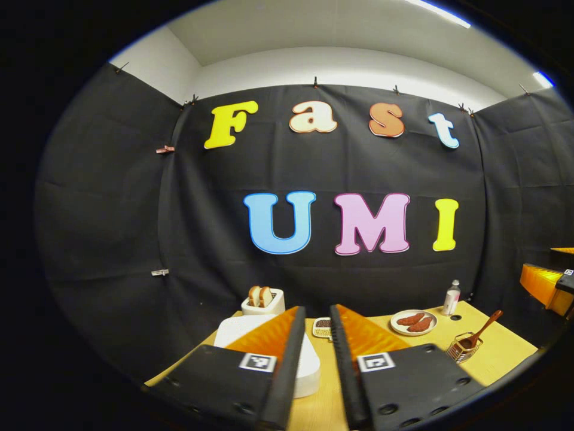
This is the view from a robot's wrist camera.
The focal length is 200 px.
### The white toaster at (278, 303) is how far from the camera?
around 0.676 m

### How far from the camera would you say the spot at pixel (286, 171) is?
around 0.839 m

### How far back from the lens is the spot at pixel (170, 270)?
around 0.875 m

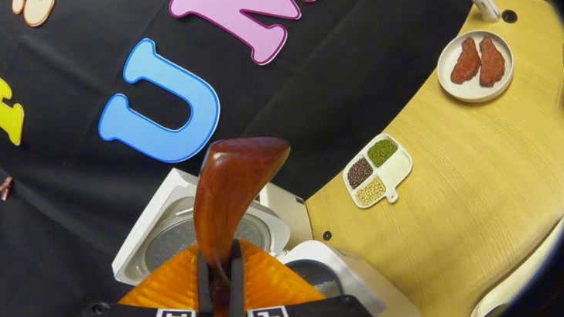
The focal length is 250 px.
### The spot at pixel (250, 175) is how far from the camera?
around 0.100 m

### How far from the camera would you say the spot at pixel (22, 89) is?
around 0.387 m

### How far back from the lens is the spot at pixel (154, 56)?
around 0.477 m

